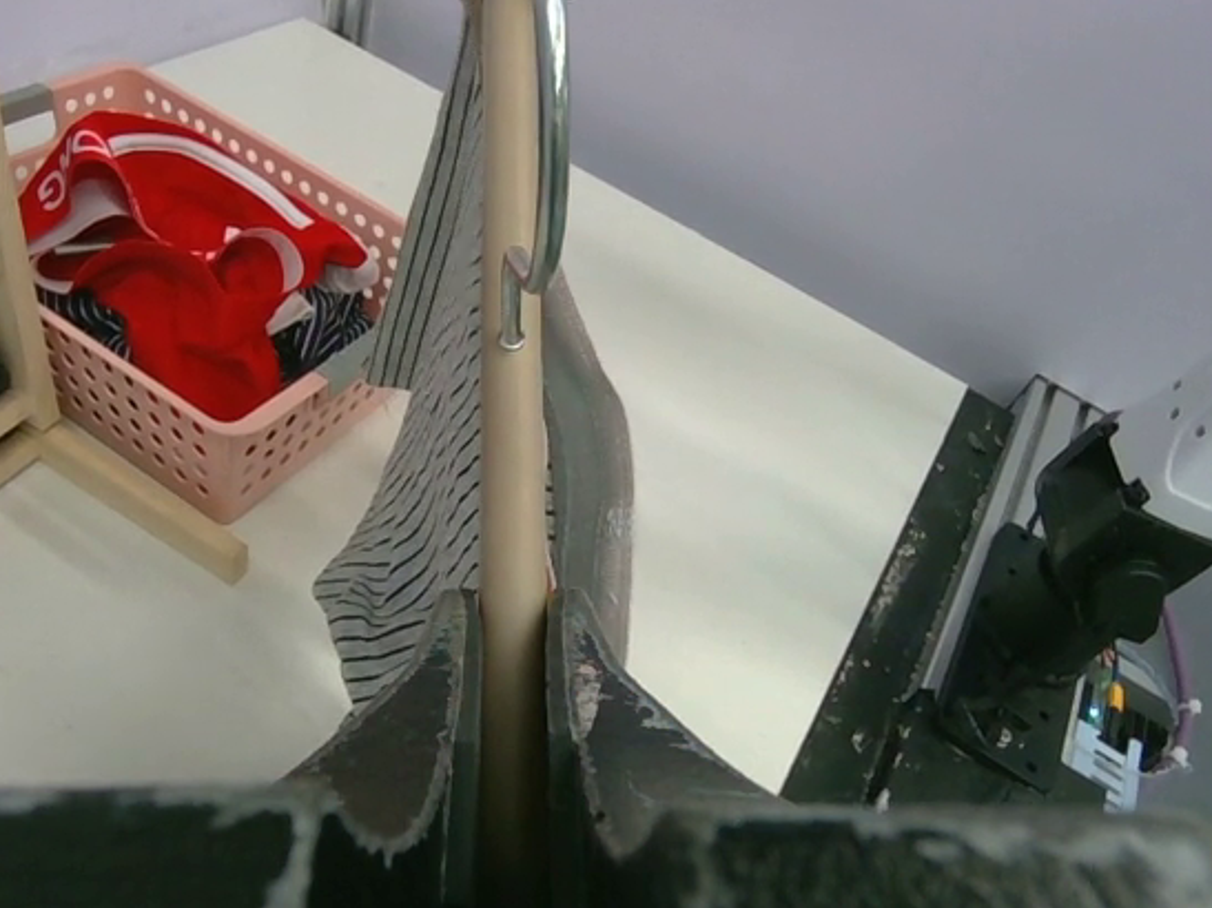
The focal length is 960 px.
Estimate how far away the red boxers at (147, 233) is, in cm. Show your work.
True size ≈ 15.5 cm
Edges: (44, 161), (287, 331)
Apparent size = √((287 − 44)² + (331 − 161)²) = 297 px
Distance = focal length × true size ÷ apparent size = 960 × 15.5 ÷ 297 = 50.1 cm
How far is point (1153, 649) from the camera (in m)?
0.612
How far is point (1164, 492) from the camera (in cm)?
45.0
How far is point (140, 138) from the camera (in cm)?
52.5
